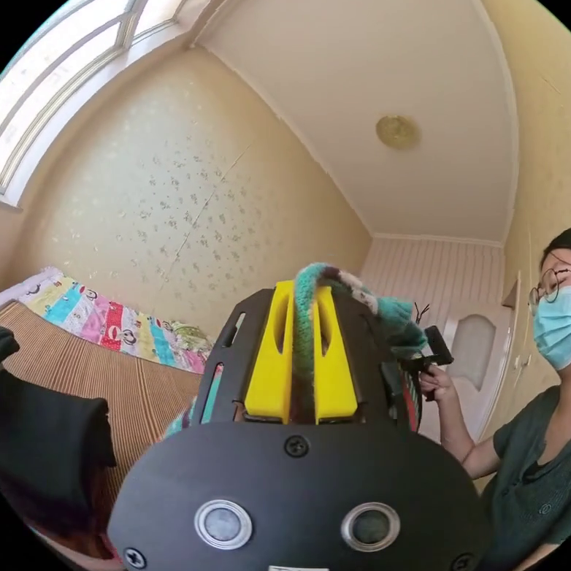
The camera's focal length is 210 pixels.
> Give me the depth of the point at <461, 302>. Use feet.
7.9 feet.
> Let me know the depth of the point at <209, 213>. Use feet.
6.6 feet.
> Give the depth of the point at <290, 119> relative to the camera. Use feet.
6.8 feet.
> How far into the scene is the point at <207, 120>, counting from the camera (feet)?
5.6 feet.
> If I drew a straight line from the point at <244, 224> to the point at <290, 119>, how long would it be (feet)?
4.8 feet.
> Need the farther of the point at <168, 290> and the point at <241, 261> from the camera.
The point at <241, 261>.
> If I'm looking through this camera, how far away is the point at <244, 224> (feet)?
7.5 feet.
